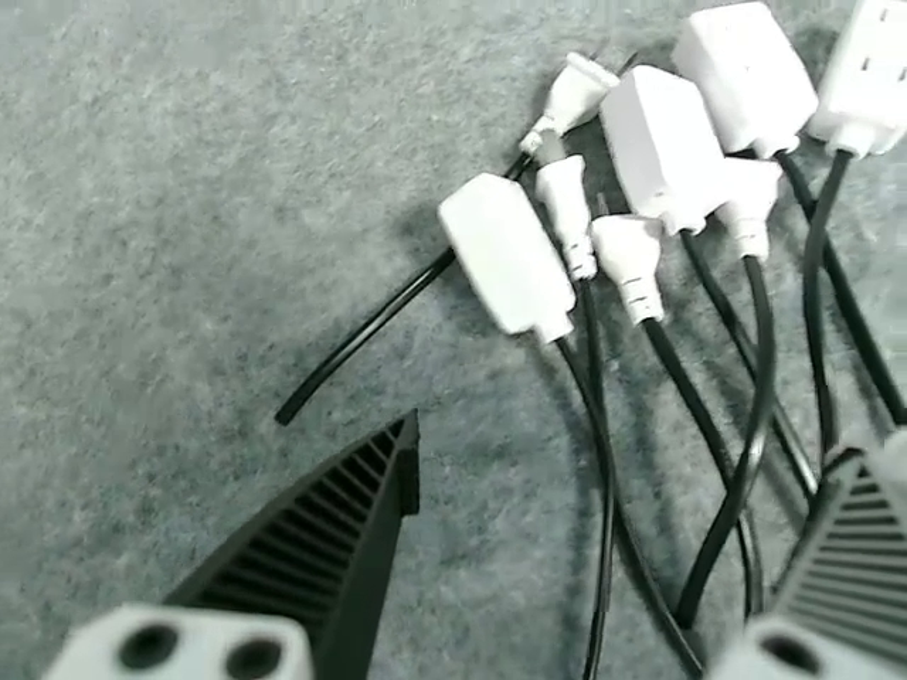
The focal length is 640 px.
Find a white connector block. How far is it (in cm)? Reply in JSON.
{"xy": [731, 50], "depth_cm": 21.7}
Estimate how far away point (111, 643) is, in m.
0.070
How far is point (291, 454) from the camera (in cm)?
21.9
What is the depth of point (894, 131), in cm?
20.8
